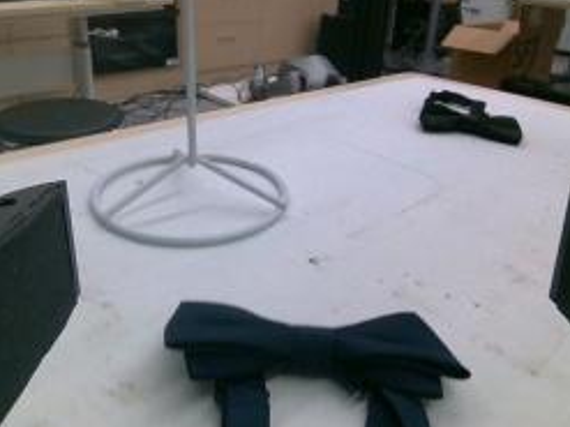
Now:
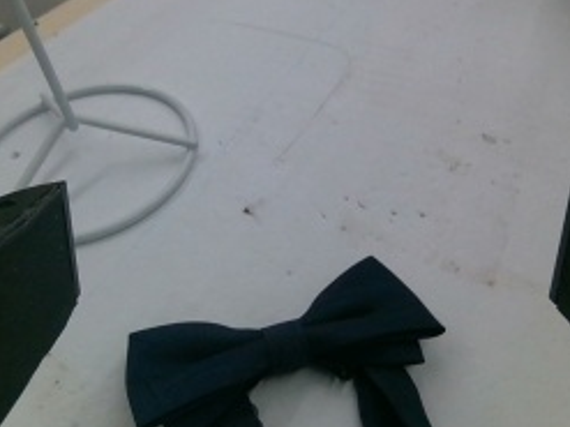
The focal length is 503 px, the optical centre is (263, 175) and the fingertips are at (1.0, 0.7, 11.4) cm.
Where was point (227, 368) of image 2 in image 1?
[255, 335]
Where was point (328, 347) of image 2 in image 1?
[352, 355]
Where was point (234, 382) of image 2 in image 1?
[258, 345]
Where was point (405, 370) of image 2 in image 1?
[421, 403]
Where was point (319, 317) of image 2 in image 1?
[350, 332]
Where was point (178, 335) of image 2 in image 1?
[221, 310]
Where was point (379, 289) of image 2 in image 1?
[414, 332]
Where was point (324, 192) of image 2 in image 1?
[386, 266]
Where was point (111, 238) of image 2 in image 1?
[189, 249]
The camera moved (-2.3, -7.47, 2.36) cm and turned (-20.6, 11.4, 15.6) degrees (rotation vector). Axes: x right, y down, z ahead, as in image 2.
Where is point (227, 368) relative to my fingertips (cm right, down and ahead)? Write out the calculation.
Match in image 1: (255, 335)
Lens distortion: small
With the camera's turn undone = (255, 335) rotated by (20.6, -11.4, -15.6) degrees = (174, 162)
Shift in y = 162 − 368 = -206 px
Pixels from centre = 162 − 175 = -13 px
Depth = (focal length × move down − pixels from centre × move ahead) ÷ shift = (503 × (-7.47) − (-13) × 2.36) ÷ (-206) = (-3757.41 − (-30.68)) ÷ (-206) = -3726.73 ÷ (-206) = 18.1 cm
Right of the camera = (x − centre x) × depth ÷ focal length = (227 − 263) × 18.1 ÷ 503 = -1.3 cm
Down from the camera = (y − centre y) × depth ÷ focal length = (368 − 175) × 18.1 ÷ 503 = 6.9 cm
Offset = (right, down, depth) − fingertips = (-1.3, 6.9, 18.1) − (1.0, 0.7, 11.4) = (-2.3, 6.2, 6.7) cm
Between the fingers? no
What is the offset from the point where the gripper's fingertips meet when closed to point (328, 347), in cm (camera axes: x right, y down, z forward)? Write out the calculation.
Match in image 1: (352, 355)
Lens distortion: small
With the camera's turn undone = (352, 355) rotated by (20.6, -11.4, -15.6) degrees = (267, 152)
Shift in y = 152 − 347 = -195 px
Pixels from centre = 152 − 175 = -23 px
Depth = (focal length × move down − pixels from centre × move ahead) ÷ shift = (503 × (-7.47) − (-23) × 2.36) ÷ (-195) = (-3757.41 − (-54.28)) ÷ (-195) = -3703.13 ÷ (-195) = 19.0 cm
Right of the camera = (x − centre x) × depth ÷ focal length = (328 − 263) × 19.0 ÷ 503 = 2.5 cm
Down from the camera = (y − centre y) × depth ÷ focal length = (347 − 175) × 19.0 ÷ 503 = 6.5 cm
Offset = (right, down, depth) − fingertips = (2.5, 6.5, 19.0) − (1.0, 0.7, 11.4) = (1.5, 5.8, 7.6) cm
Between the fingers? no
